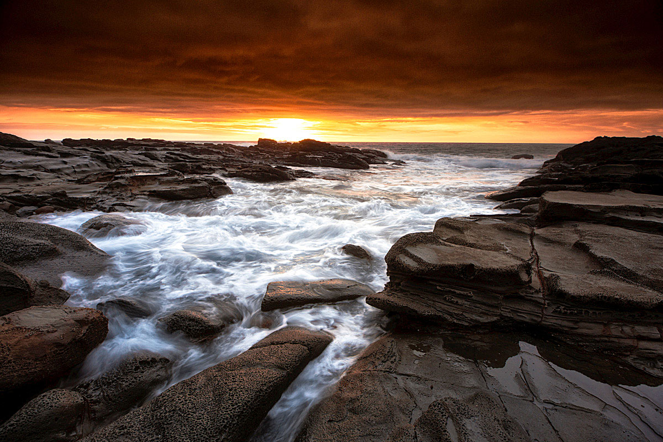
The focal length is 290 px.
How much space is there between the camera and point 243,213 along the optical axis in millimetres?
8414

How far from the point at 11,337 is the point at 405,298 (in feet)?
10.4

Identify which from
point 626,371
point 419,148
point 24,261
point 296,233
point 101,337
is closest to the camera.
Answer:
point 626,371

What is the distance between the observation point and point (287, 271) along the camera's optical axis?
4.74m

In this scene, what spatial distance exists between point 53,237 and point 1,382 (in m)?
3.20

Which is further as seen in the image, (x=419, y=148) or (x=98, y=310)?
(x=419, y=148)

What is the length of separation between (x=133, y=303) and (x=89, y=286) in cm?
92

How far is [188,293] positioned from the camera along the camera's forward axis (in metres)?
3.96

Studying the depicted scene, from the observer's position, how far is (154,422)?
170 centimetres

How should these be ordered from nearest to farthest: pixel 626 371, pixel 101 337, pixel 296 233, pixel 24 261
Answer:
pixel 626 371
pixel 101 337
pixel 24 261
pixel 296 233

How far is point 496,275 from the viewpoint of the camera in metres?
2.72

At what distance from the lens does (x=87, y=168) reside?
37.8 ft

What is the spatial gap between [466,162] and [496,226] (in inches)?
1140

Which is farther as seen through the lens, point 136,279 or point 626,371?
point 136,279

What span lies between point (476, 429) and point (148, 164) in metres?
15.5

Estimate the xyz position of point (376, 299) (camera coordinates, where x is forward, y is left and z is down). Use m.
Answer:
(3.04, -0.47, 0.81)

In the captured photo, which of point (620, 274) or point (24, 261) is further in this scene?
point (24, 261)

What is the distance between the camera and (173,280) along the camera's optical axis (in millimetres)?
4293

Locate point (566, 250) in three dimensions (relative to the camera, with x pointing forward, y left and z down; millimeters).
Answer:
(3514, -2816, 355)

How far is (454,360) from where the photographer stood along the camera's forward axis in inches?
90.0

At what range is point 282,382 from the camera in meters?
2.11

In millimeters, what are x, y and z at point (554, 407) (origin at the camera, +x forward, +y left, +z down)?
(1867, -1422, 1190)

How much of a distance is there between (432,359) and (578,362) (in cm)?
110
